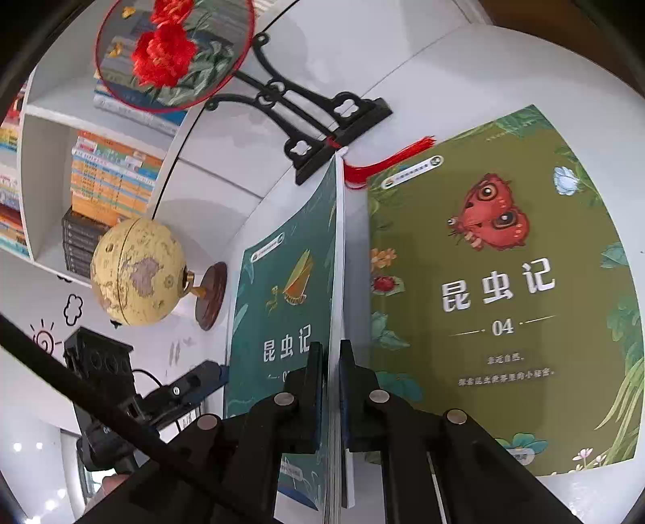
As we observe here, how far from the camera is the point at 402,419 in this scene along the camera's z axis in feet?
0.219

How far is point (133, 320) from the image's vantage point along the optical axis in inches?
12.20

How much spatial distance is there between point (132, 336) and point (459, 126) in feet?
6.409

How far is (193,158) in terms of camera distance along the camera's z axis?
0.316 metres

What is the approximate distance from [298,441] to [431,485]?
0.042 meters

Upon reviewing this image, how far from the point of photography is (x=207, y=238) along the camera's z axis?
0.460m

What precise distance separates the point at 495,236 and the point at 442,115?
13.7 centimetres

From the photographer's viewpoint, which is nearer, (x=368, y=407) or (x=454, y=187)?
(x=368, y=407)

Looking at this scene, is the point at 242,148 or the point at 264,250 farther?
the point at 242,148

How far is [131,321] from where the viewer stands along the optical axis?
310mm

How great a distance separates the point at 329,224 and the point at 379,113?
0.167 m

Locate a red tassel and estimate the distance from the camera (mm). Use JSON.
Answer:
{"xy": [386, 161], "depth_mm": 198}

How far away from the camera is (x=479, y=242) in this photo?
0.121 meters

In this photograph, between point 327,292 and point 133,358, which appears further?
point 133,358

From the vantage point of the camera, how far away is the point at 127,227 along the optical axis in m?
0.293

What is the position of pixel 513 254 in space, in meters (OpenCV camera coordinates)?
(0.099, -0.017, 0.104)

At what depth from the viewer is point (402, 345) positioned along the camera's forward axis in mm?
141

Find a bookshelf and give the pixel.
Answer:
(104, 177)

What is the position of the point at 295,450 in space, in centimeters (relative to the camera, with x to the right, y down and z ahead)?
(-1.0, 5.3, 6.8)
